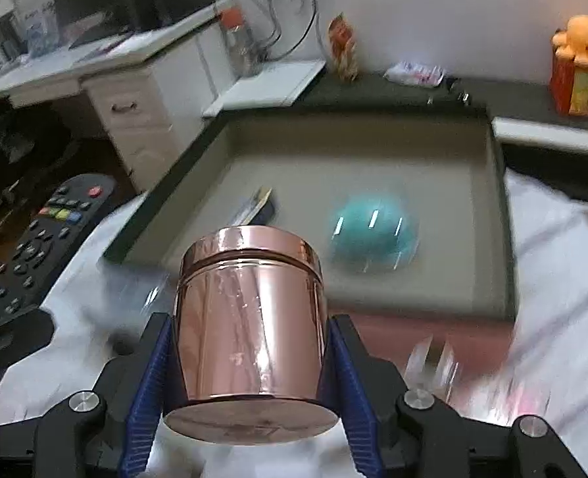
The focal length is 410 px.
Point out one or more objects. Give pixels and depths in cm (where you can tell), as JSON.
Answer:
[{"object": "copper jar", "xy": [252, 326], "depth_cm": 9.3}, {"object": "teal dome", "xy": [374, 237], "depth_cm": 28.0}, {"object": "tray", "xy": [496, 194]}]

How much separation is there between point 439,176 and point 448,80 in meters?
0.94

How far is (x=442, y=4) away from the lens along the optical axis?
1.05 m

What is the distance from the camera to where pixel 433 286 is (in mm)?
271

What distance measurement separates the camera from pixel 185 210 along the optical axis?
36.7cm

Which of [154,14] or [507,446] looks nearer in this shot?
[507,446]

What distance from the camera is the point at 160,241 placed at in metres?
0.34

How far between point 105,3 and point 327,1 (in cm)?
88.0

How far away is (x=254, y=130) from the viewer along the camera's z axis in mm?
428

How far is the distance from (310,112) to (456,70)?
1.04 metres

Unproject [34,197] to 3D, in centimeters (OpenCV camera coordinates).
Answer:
(-131.6, -20.3, 175.8)

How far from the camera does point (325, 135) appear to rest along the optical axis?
0.41 meters

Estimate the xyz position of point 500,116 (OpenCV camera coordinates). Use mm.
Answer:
(569, -321, 967)

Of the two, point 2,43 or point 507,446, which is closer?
point 507,446

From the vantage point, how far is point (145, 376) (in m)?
0.08

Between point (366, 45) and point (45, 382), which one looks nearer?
point (45, 382)

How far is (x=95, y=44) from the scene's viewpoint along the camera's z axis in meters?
1.28

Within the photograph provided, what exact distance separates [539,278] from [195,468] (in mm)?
257
